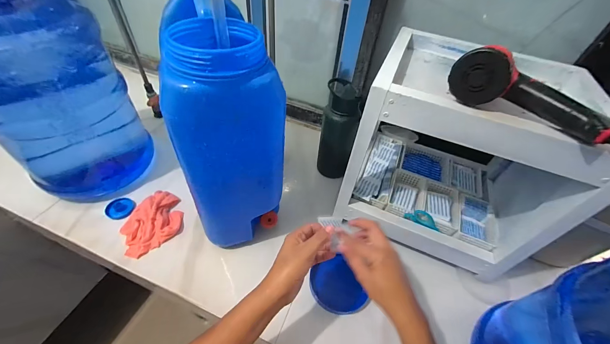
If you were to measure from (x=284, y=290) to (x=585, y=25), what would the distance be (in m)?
0.751

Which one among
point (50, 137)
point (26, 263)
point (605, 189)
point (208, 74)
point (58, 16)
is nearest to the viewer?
point (208, 74)

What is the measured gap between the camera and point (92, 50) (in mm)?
515

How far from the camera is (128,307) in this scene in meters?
1.112

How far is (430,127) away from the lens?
0.382 meters

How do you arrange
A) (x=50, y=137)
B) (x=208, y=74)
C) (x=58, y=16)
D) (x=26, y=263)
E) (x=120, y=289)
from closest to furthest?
1. (x=208, y=74)
2. (x=58, y=16)
3. (x=50, y=137)
4. (x=26, y=263)
5. (x=120, y=289)

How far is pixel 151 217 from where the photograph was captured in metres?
0.575

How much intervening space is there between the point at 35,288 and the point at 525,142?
1.169 m

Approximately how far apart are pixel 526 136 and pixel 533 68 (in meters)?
0.281

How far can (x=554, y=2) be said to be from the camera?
0.520 meters

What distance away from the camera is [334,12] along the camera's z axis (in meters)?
0.647

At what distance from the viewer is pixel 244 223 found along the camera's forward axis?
0.524 metres

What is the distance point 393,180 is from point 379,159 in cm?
6.9

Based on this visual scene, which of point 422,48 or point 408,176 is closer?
point 422,48

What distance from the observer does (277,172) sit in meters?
0.482

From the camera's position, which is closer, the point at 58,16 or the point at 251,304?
the point at 251,304

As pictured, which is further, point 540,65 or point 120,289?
point 120,289

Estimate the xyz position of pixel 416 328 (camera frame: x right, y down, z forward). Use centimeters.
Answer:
(13.9, 19.5, 32.8)

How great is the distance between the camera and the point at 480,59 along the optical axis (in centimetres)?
33.3

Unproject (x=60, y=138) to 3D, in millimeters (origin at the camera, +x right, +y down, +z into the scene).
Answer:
(-535, -73, 576)

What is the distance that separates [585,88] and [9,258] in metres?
1.291

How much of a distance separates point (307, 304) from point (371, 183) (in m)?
0.294

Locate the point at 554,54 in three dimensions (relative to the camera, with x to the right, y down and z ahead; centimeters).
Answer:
(53.2, -25.0, 56.3)
